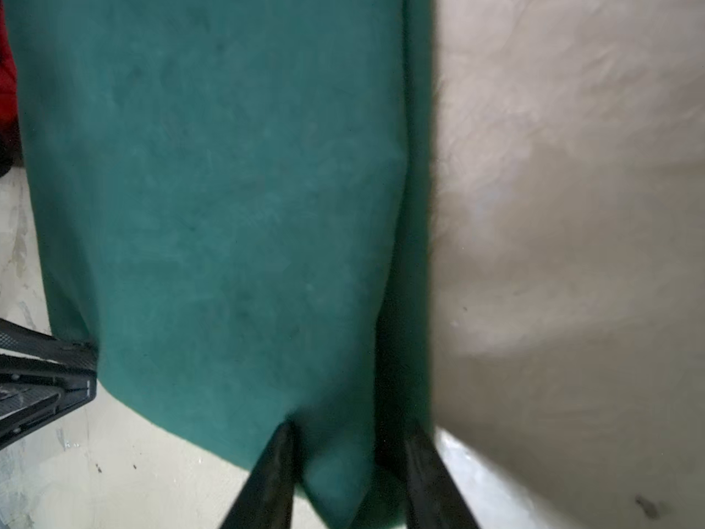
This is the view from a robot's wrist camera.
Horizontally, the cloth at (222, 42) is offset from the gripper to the left.
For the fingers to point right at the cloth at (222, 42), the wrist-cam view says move up.
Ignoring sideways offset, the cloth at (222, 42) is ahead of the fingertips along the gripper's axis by 2.3 inches.
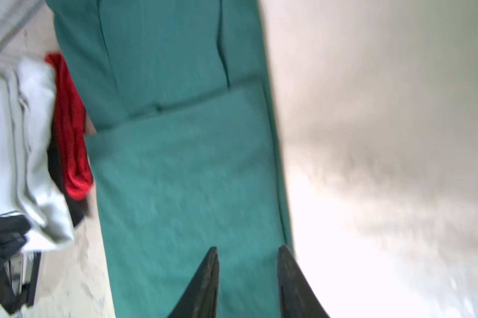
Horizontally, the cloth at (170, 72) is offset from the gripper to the left.
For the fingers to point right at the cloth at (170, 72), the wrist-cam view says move up.
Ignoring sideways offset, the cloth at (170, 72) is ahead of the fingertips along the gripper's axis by 5.5 inches.
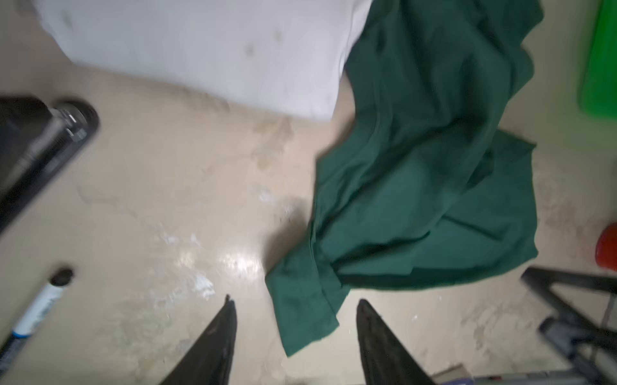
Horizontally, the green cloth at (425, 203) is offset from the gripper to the right.
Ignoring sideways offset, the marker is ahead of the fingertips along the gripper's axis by 3.2 inches.
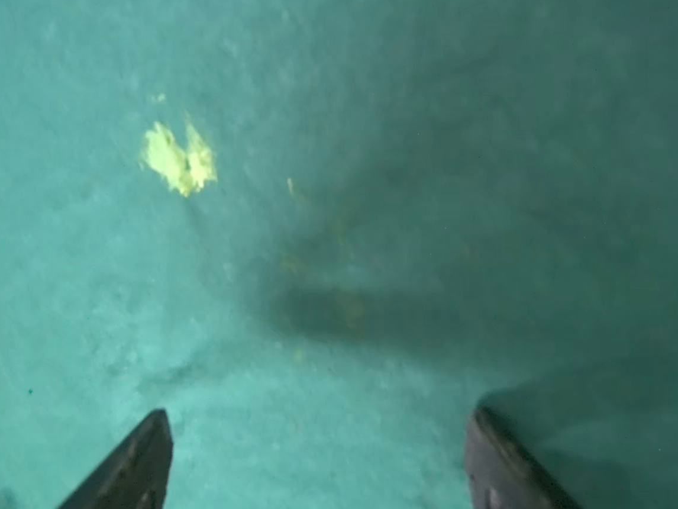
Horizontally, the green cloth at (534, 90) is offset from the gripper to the right.
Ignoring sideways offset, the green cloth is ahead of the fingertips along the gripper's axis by 0.6 inches.
